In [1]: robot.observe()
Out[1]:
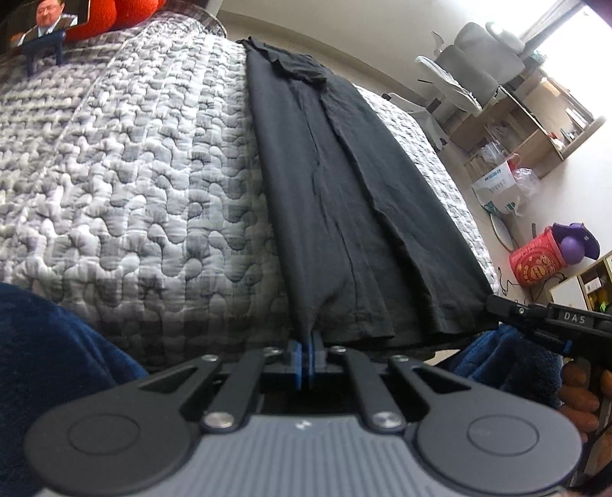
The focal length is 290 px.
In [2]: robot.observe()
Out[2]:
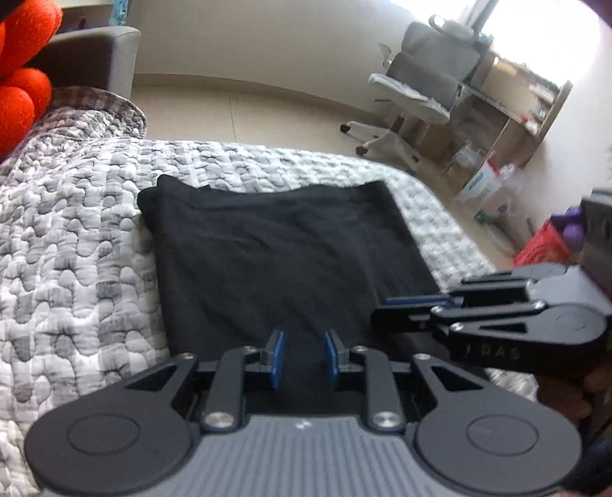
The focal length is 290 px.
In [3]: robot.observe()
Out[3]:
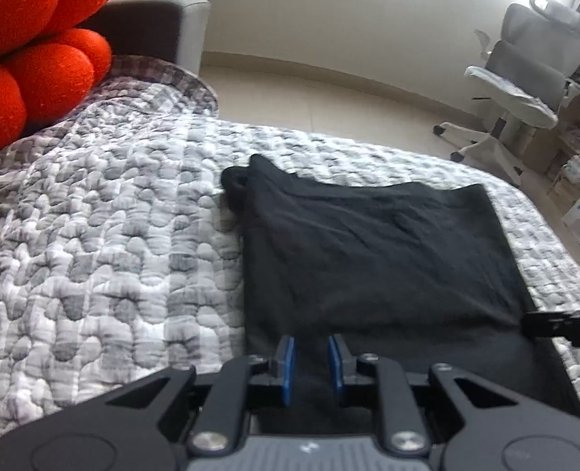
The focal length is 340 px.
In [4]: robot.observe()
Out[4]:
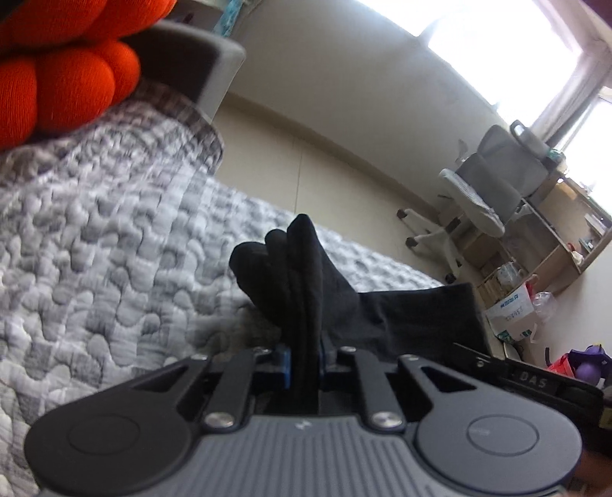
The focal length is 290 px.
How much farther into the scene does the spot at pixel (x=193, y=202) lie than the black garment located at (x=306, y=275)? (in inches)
The depth offset of the spot at pixel (x=193, y=202) relative to the black garment located at (x=306, y=275) is 4.3 in.
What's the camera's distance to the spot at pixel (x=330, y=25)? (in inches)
In this image, the depth of the spot at pixel (x=330, y=25) is roughly 55.3 in.
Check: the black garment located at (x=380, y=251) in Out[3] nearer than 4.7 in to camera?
No
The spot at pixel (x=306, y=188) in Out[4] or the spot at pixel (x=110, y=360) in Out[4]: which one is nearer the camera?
Comparing how far the spot at pixel (x=306, y=188) in Out[4] and the spot at pixel (x=110, y=360) in Out[4] are from the camera, the nearer is the spot at pixel (x=110, y=360) in Out[4].
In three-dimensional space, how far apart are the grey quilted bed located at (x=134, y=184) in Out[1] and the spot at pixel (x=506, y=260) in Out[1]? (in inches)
The spot at pixel (x=506, y=260) in Out[1] lies at a distance from the grey quilted bed located at (x=134, y=184) in Out[1] of about 77.5 in.
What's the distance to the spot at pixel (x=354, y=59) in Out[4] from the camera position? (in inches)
The image puts the spot at pixel (x=354, y=59) in Out[4] at a depth of 61.9 in.
